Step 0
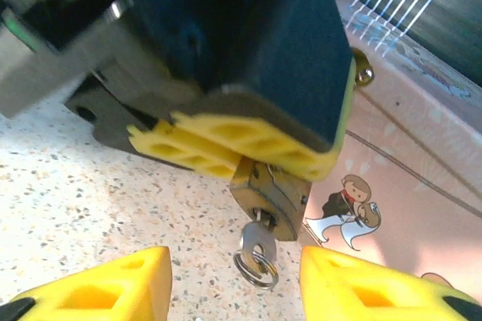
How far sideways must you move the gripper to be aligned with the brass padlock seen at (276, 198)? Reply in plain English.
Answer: About 0.5 inches right.
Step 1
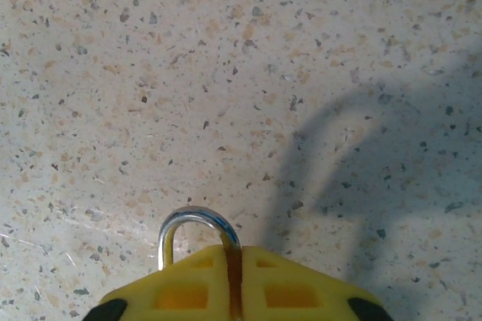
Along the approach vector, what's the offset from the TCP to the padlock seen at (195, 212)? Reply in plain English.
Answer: Approx. 0.4 inches.
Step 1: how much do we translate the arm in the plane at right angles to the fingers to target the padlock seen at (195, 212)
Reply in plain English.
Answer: Move 0.5 inches left and 0.4 inches up to align with the padlock seen at (195, 212).
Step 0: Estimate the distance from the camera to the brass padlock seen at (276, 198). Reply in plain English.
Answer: Looks like 3.9 inches.
